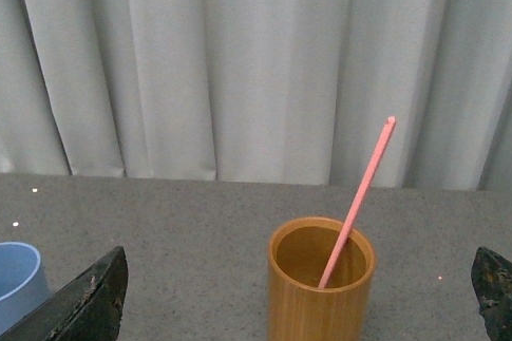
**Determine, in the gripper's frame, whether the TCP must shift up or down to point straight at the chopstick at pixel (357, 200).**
Move down.

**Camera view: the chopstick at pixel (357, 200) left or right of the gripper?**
The answer is right.

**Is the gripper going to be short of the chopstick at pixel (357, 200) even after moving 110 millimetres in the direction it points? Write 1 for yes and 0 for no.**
1

